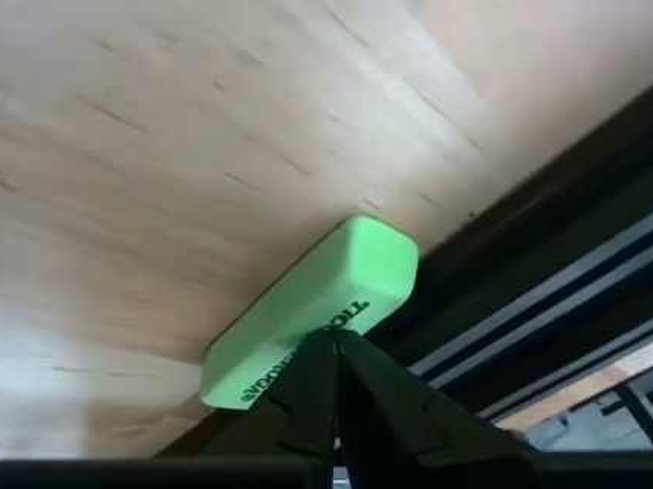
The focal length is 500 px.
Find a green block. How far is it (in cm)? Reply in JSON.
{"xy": [312, 312], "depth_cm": 10.1}
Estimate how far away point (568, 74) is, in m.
0.082
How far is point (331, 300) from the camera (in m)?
0.098
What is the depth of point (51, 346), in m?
0.103
